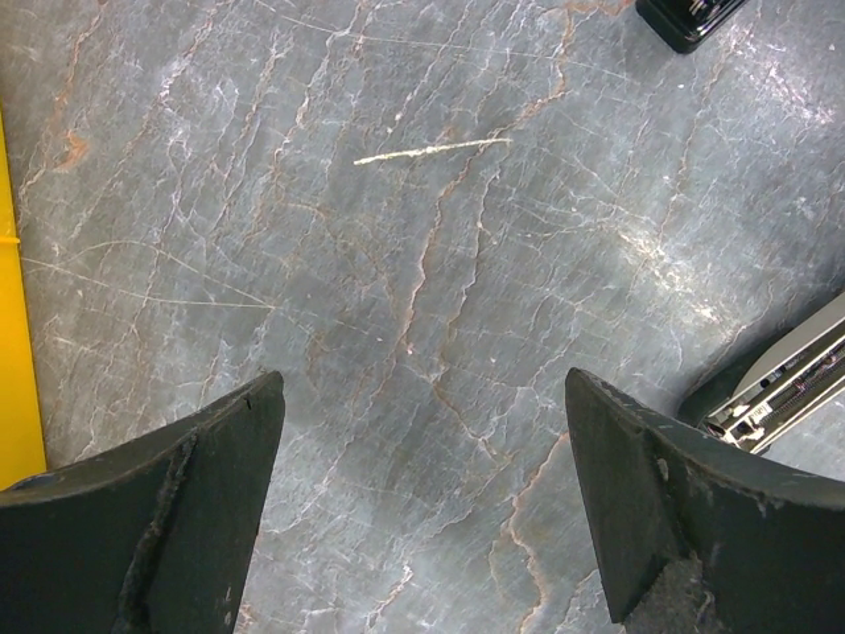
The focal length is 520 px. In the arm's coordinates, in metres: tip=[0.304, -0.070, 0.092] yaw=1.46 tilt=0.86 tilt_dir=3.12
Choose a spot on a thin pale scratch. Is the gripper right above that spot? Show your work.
Thin pale scratch: at (485, 141)
Going straight down, the gripper lands at: (443, 360)
Error right in the image ≈ 0.018 m
Error up in the image ≈ 0.097 m
Image right, in the arm's axes = (cos(yaw), sin(yaw)) = (cos(1.46), sin(1.46)) = (0.111, 0.994)
Image up, in the arm's axes = (-sin(yaw), cos(yaw)) = (-0.994, 0.111)
Move = error right * image right + error up * image up = 0.018 * (0.111, 0.994) + 0.097 * (-0.994, 0.111) = (-0.094, 0.029) m
Goal = tip + move = (0.304, -0.070) + (-0.094, 0.029) = (0.210, -0.041) m
Length of the move = sqrt((-0.094)^2 + 0.029^2) = 0.098 m
Lined up (within 0.02 m)? 0.098 >= 0.02, so no
